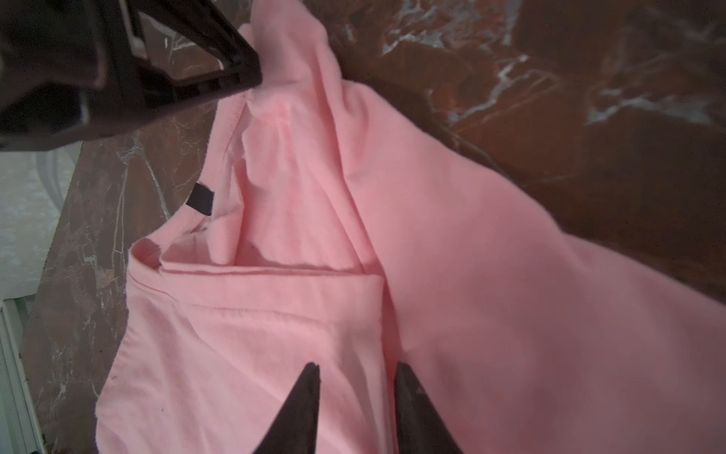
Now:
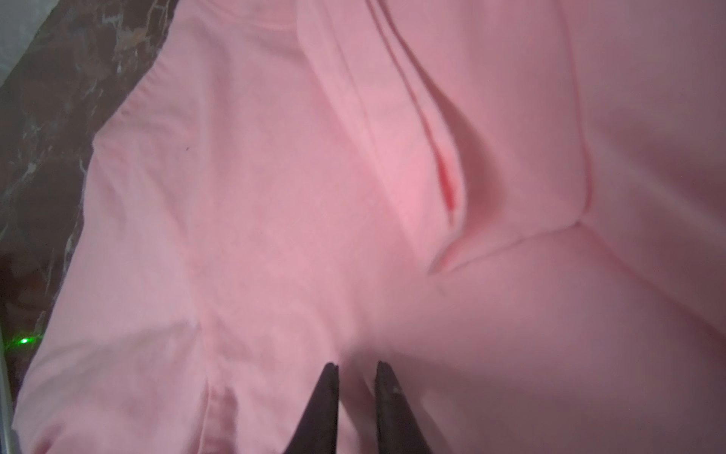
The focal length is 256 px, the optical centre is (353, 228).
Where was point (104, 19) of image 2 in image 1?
[85, 258]
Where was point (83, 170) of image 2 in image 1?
[95, 396]
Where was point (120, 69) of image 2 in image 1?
[103, 305]
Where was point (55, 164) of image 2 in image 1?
[77, 386]
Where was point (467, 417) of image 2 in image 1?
out of view
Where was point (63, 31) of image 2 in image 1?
[60, 266]
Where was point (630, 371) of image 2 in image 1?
out of view
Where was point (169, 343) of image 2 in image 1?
out of view
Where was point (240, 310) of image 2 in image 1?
out of view
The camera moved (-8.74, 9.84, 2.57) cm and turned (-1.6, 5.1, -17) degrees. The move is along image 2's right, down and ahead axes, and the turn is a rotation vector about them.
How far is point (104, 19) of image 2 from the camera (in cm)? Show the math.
In image 1: (85, 258)
Lens distortion: small, but non-square pixels can throw off triangulation
Depth ≈ 21.0 cm
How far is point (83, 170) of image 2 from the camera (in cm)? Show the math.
In image 1: (95, 396)
Lens distortion: small, but non-square pixels can throw off triangulation
Depth ≈ 18.8 cm
